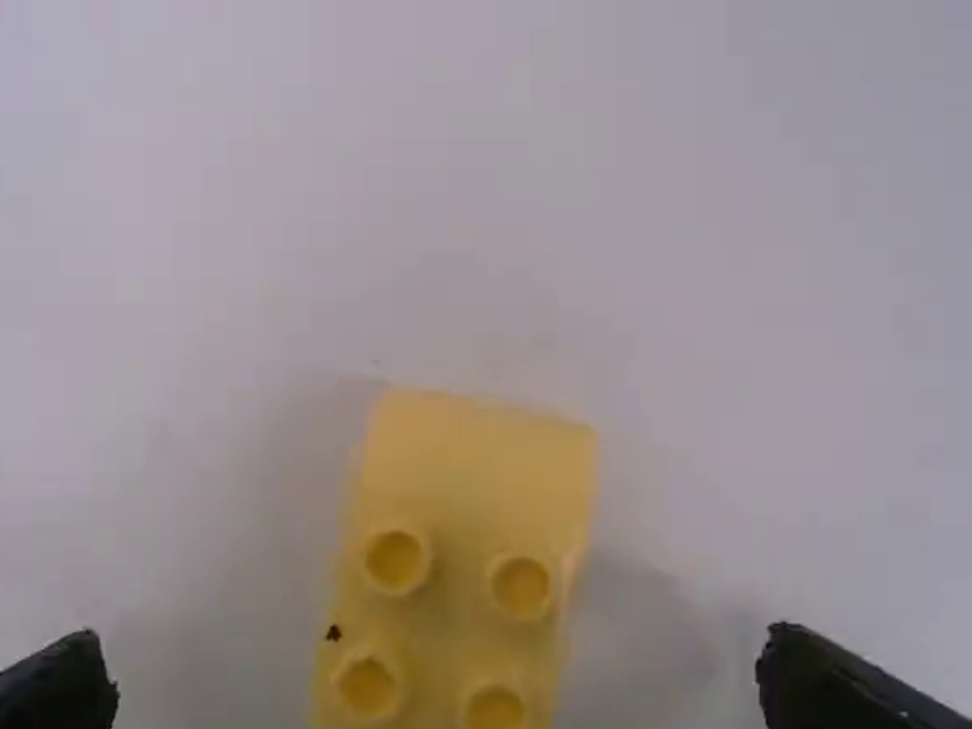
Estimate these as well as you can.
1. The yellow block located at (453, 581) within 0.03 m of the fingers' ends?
yes
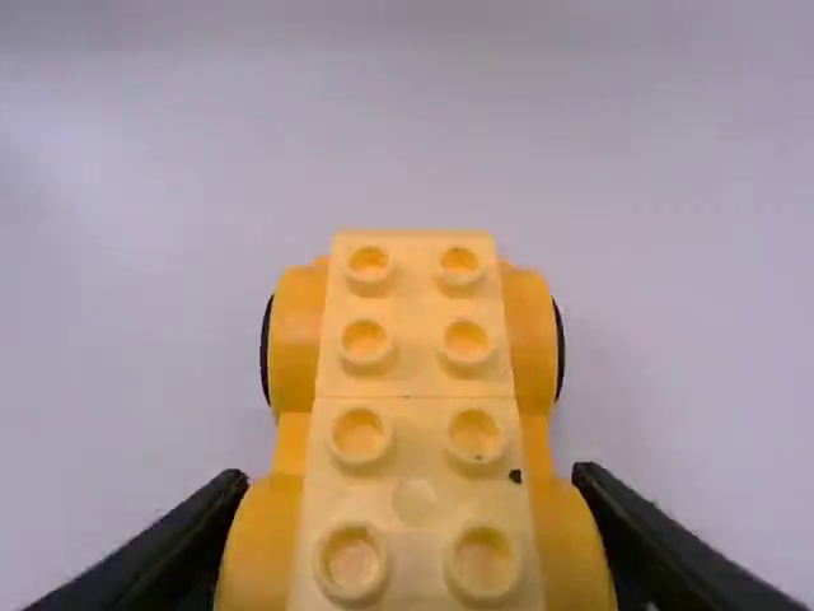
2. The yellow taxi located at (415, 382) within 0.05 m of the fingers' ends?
yes
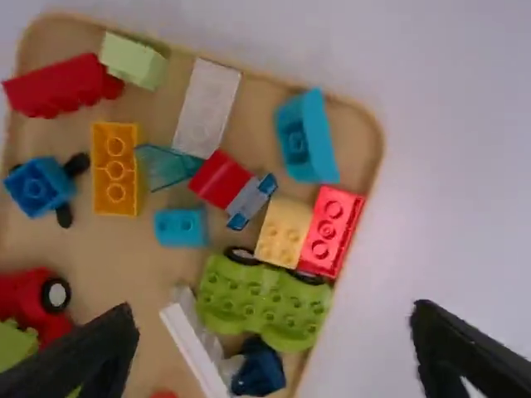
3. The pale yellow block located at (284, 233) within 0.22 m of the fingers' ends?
yes
